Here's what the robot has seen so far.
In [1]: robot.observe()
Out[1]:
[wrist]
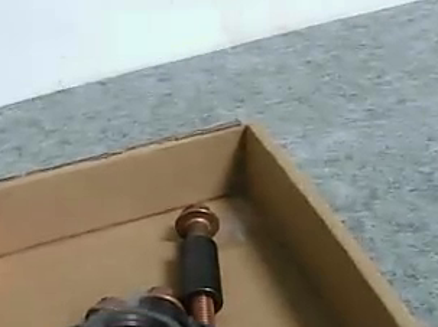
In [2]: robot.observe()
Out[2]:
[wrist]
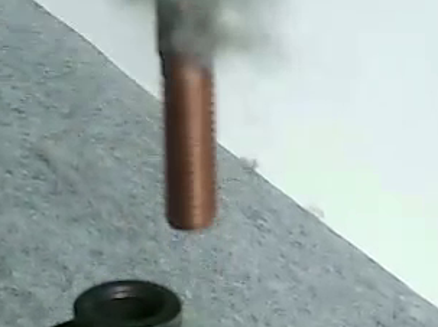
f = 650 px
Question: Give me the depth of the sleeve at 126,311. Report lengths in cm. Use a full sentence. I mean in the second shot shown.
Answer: The depth of the sleeve at 126,311 is 11.8 cm.

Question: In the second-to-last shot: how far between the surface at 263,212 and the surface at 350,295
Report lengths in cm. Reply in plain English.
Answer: Straight-line distance, the surface at 263,212 to the surface at 350,295: 8.3 cm.

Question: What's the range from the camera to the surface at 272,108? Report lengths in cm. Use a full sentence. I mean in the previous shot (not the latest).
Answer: Measured from the camera, the surface at 272,108 is 40.7 cm away.

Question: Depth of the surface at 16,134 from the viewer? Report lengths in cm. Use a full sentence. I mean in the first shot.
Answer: The surface at 16,134 lies at roughly 41.0 cm from the camera.

